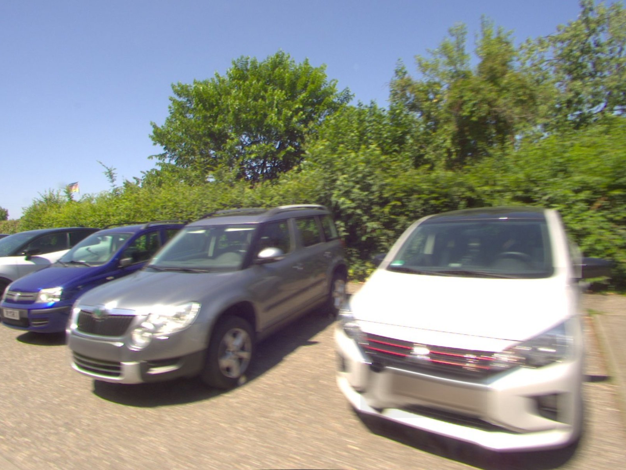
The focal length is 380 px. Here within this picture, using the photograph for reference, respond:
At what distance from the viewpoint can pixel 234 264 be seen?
4007mm

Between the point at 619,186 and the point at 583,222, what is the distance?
28.9 inches

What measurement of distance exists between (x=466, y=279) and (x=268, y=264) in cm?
205

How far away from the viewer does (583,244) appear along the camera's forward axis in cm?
619

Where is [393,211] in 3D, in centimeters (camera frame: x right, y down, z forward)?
(161, -45, 778)

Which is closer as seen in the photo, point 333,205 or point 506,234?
point 506,234

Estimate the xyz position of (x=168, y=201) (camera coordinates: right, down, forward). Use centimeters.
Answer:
(-446, -100, 1170)

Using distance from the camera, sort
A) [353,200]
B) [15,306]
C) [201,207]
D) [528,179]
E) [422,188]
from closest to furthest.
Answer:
[15,306]
[528,179]
[422,188]
[353,200]
[201,207]

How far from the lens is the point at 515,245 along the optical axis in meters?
4.85

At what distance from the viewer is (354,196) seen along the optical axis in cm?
794

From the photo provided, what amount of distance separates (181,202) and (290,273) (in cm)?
800

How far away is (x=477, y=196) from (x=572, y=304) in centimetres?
476

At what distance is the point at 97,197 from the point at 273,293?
1455cm

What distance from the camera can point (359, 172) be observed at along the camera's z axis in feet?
27.7

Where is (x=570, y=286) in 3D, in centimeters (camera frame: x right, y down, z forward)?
(177, 34, 271)

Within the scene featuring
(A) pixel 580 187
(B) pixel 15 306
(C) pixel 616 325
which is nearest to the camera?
(C) pixel 616 325

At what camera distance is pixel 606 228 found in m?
6.08

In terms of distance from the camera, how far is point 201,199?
10810mm

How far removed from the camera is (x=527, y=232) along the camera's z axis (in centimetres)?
390

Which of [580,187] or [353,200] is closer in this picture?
[580,187]

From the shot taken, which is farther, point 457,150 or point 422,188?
point 457,150

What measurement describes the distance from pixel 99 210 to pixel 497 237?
44.2 feet

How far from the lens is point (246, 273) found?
3866mm
